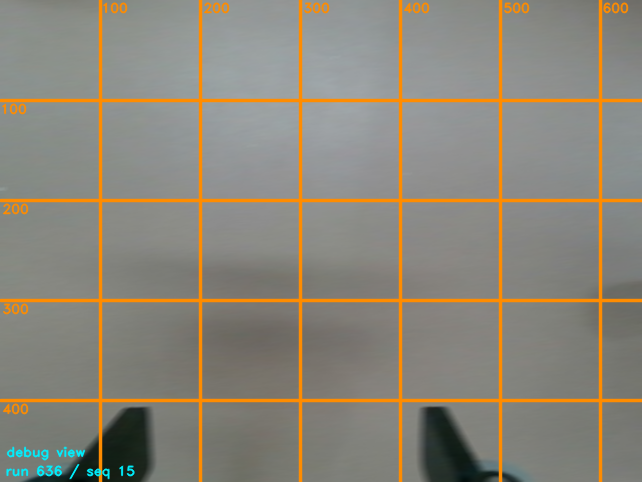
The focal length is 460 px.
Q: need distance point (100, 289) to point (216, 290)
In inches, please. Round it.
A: The distance is about 6 inches.
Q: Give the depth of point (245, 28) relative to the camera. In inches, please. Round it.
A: Point (245, 28) sits about 21 inches away.
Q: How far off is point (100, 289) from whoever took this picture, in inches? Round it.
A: Somewhere near 23 inches.
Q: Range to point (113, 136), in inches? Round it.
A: The camera is 22 inches from point (113, 136).
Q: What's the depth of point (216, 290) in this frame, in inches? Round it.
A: 24 inches, roughly.
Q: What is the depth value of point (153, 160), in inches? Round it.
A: Estimated at 22 inches.
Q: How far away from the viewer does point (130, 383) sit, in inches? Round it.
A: Close to 24 inches.
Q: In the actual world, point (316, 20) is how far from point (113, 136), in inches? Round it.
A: Straight line: 11 inches.
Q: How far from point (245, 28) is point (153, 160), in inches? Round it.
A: I get 8 inches.
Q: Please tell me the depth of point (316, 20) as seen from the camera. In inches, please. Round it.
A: 21 inches from the camera.
